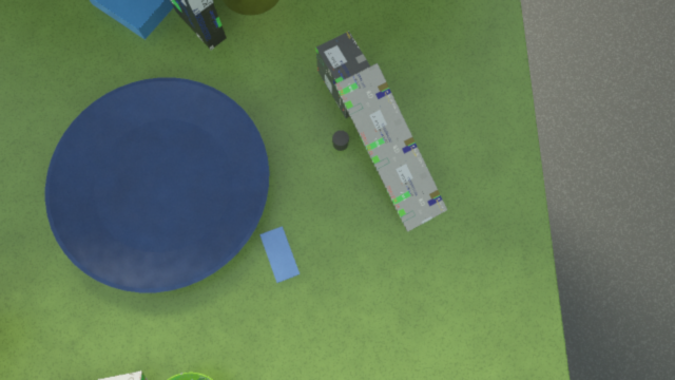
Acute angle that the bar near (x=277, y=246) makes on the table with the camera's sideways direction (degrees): 69
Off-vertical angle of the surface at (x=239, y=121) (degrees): 61
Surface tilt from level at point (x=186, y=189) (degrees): 0
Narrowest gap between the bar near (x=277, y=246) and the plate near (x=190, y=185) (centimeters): 1.9
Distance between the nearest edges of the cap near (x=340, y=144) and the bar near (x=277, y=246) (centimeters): 12.2
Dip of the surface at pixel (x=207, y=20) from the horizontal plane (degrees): 90
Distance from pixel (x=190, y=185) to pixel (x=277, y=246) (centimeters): 13.7
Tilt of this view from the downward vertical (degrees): 14
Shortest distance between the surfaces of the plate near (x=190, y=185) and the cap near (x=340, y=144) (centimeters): 8.4
